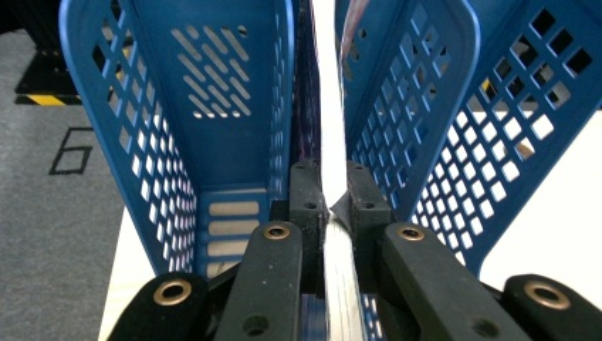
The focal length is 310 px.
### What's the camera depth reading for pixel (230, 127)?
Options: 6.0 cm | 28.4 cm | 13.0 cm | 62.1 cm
28.4 cm

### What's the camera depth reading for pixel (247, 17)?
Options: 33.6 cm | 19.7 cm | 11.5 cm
19.7 cm

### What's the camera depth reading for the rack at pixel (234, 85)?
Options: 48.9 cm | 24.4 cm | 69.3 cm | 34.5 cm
24.4 cm

